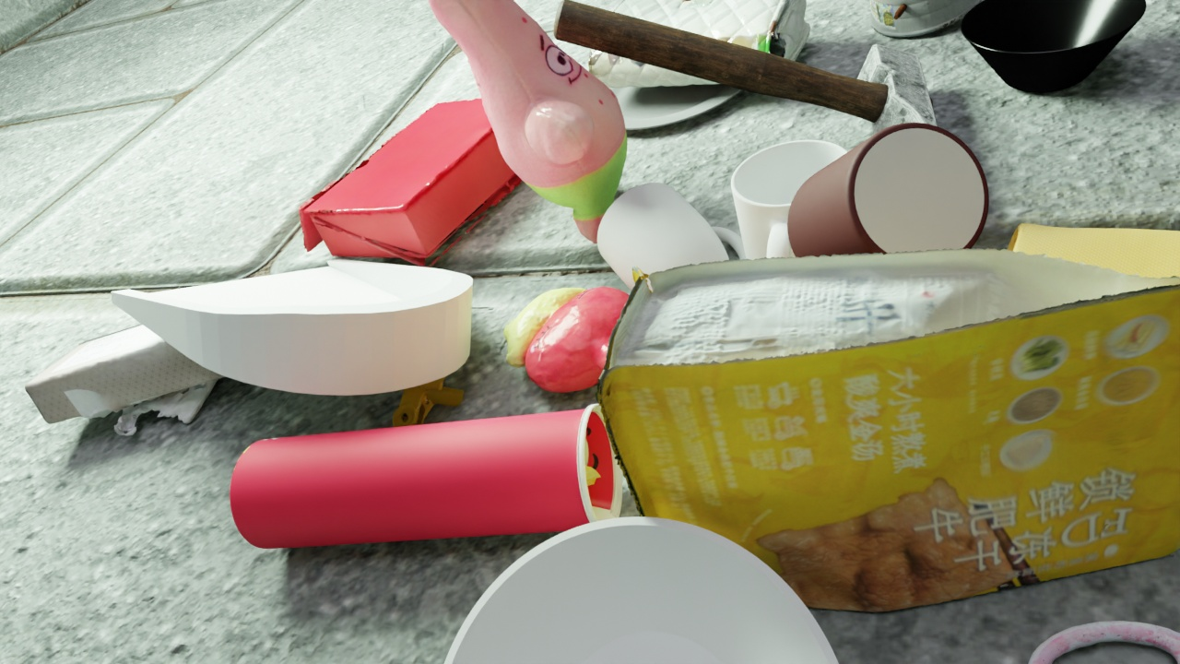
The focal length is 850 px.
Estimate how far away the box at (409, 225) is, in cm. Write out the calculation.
Opposite edges: (345, 173), (460, 402)
Real size ≈ 26.6 cm
Size in pixels = √((460 - 345)² + (402 - 173)²) = 256 px
Distance = focal length × real size / size in pixels = 850 × 26.6 / 256 = 88.3 cm
